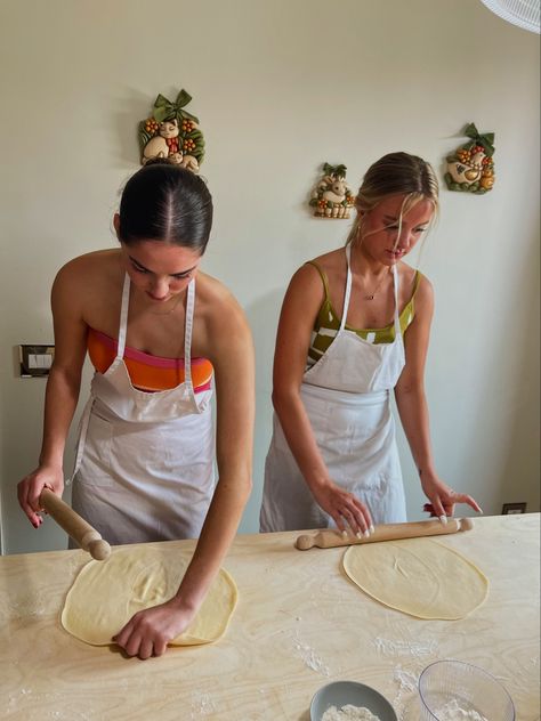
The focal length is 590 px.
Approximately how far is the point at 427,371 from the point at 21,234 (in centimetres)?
141

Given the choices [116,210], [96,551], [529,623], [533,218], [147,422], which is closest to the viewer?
[96,551]

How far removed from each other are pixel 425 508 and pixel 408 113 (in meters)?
1.20

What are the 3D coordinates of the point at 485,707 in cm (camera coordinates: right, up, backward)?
(30, -48, -81)

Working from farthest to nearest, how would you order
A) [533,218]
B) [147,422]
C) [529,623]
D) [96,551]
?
[533,218]
[147,422]
[529,623]
[96,551]

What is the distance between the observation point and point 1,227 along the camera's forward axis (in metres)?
1.58

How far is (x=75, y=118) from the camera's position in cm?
154

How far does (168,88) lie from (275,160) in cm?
36

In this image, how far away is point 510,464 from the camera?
92.7 inches

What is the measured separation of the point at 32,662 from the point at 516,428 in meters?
1.98

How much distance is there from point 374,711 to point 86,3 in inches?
65.0

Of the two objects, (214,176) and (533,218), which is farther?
(533,218)

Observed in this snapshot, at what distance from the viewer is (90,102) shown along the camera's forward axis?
154 centimetres

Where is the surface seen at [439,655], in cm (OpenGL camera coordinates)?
(27, -47, -93)

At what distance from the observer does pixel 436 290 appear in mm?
2045

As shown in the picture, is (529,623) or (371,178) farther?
(371,178)

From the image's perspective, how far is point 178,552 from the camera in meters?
1.11

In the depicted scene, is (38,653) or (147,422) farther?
(147,422)

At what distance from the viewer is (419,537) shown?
4.09ft

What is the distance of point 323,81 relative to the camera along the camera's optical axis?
1.71 metres

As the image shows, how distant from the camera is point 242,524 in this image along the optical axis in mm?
2113

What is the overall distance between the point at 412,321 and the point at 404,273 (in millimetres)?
121

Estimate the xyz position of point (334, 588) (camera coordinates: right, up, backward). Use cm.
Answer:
(12, -41, -105)
